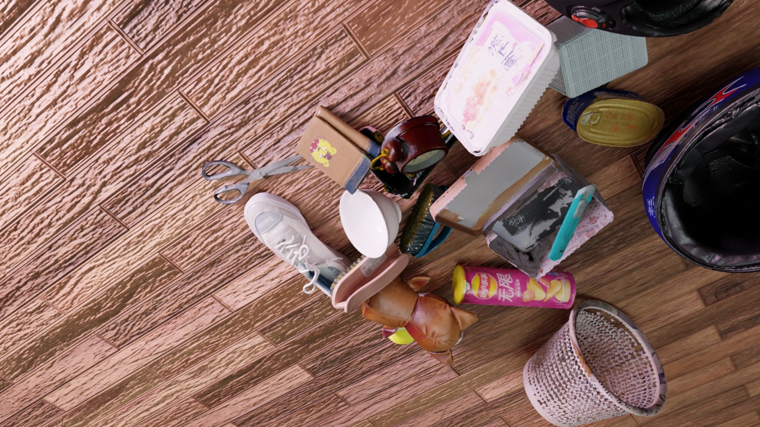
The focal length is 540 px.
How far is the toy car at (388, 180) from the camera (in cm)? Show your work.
Opposite edges: (359, 130), (411, 194)
Physical size parallel to the image plane ≈ 12.8 cm
Apparent size = √((411 − 359)² + (194 − 130)²) = 82 px
Depth = focal length × physical size / apparent size = 540 × 12.8 / 82 = 84.3 cm
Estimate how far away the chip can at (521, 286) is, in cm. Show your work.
Opposite edges: (452, 284), (575, 289)
Physical size parallel to the image plane ≈ 22.5 cm
Apparent size = √((575 − 452)² + (289 − 284)²) = 123 px
Depth = focal length × physical size / apparent size = 540 × 22.5 / 123 = 98.8 cm
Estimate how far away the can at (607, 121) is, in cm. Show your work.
Opposite edges: (562, 111), (663, 124)
Physical size parallel to the image plane ≈ 14.9 cm
Apparent size = √((663 − 562)² + (124 − 111)²) = 102 px
Depth = focal length × physical size / apparent size = 540 × 14.9 / 102 = 78.9 cm
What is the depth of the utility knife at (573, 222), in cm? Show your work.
Opposite edges: (590, 184), (550, 260)
Physical size parallel to the image plane ≈ 13.2 cm
Apparent size = √((590 − 550)² + (260 − 184)²) = 86 px
Depth = focal length × physical size / apparent size = 540 × 13.2 / 86 = 82.9 cm
